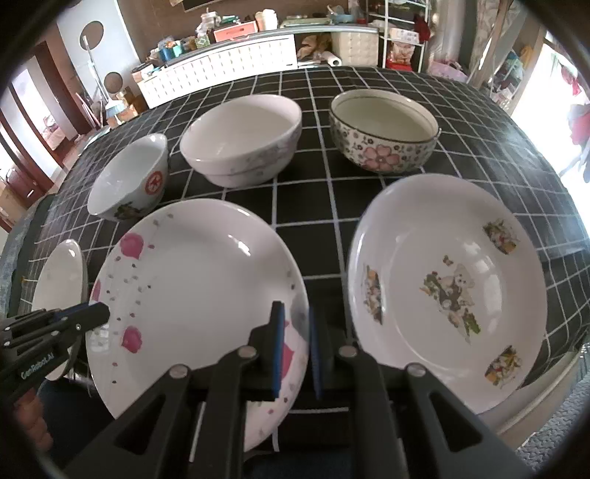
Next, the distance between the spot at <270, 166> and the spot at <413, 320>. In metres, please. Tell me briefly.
Around 0.155 m, point to point.
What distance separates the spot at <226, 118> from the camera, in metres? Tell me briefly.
About 0.194 m from the camera.
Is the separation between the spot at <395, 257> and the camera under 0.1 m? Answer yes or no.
No.
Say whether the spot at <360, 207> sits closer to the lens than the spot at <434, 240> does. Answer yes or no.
No.
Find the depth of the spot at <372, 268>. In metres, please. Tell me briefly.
Roughly 0.139 m.
